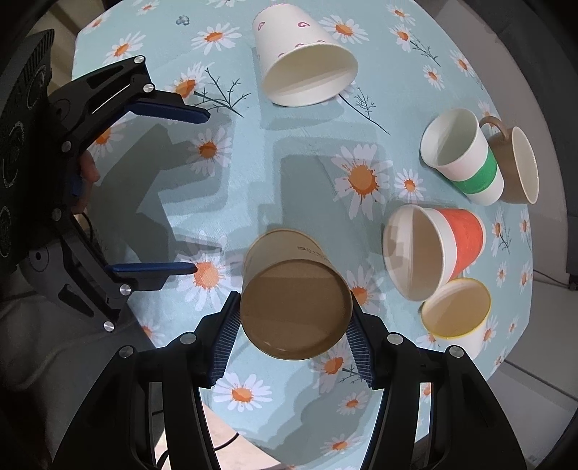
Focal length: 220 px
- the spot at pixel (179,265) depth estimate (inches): 5
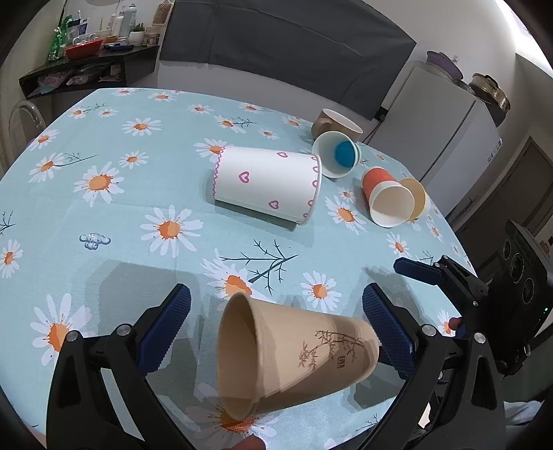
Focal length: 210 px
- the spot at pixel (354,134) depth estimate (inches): 15
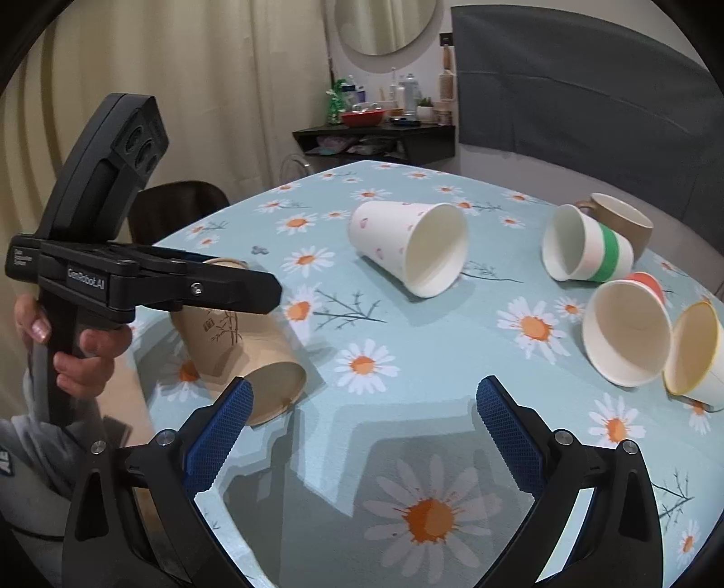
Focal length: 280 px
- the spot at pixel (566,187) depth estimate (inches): 27
